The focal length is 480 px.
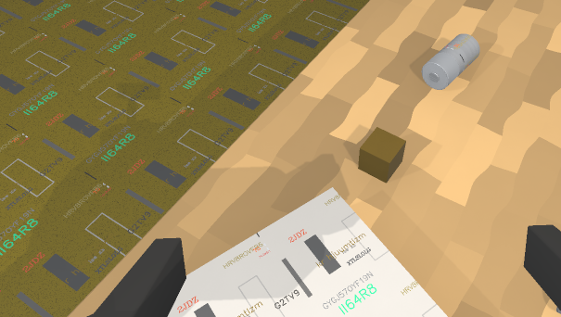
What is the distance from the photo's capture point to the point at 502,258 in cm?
29.6

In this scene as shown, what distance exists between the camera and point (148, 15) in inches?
66.90

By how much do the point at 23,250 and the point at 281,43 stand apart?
36.49 inches

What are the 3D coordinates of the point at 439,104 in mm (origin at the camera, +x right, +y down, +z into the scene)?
(131, -45, 383)

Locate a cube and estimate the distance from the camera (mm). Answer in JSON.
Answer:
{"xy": [381, 154], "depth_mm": 326}

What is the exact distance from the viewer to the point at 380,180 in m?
0.341

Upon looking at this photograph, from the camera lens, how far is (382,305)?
0.257 metres

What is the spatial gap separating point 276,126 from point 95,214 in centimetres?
95.1

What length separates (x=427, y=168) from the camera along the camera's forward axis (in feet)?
1.131

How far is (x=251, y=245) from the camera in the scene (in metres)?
0.288

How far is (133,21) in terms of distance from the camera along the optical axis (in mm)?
1682

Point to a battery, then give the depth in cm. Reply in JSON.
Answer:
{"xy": [451, 61], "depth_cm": 37.7}

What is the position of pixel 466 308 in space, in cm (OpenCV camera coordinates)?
(11.3, 9.1, 27.9)

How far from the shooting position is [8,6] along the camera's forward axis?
1786 mm

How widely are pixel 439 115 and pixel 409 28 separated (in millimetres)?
113
